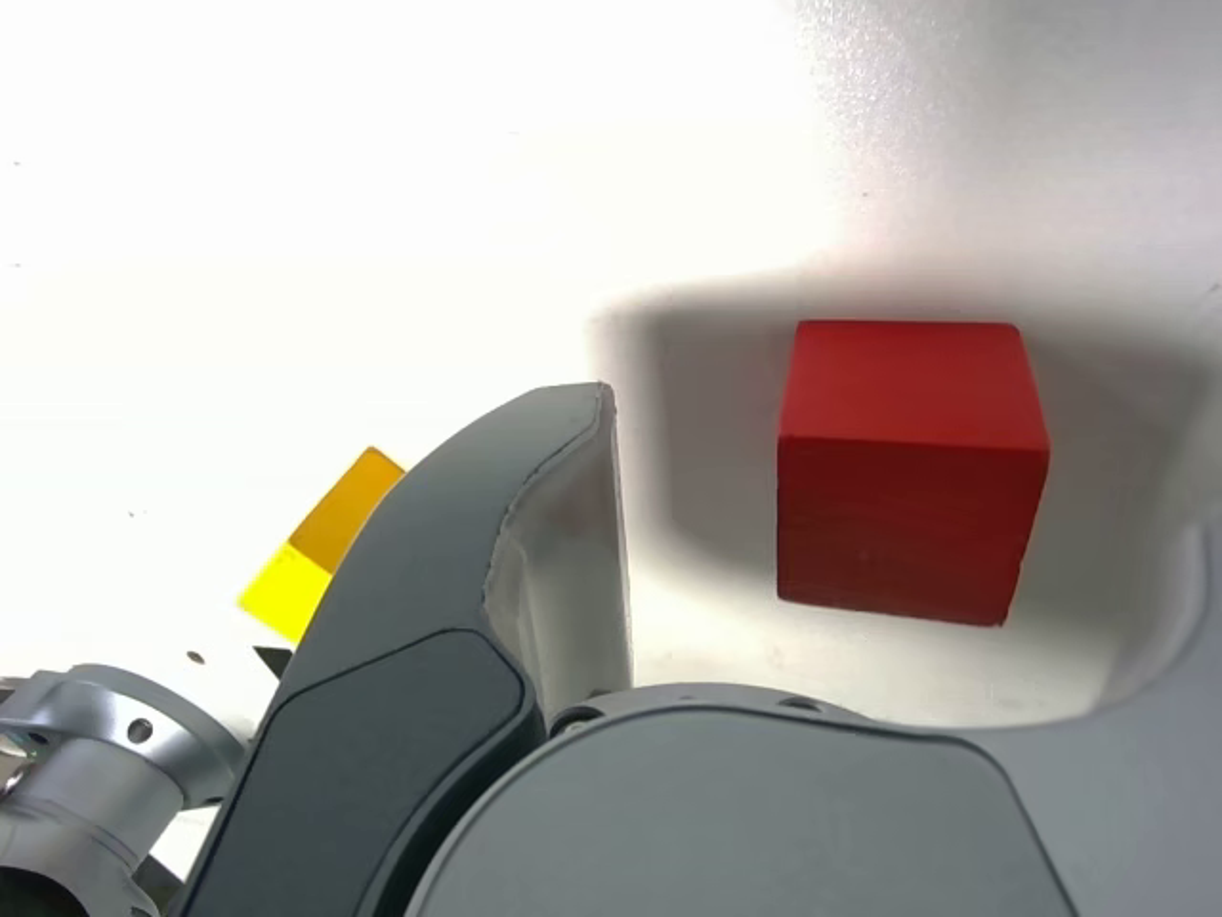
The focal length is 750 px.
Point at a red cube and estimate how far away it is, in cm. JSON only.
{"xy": [913, 438], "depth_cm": 11.2}
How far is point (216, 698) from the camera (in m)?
0.343
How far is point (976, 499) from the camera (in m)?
0.114
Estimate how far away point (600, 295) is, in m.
0.160
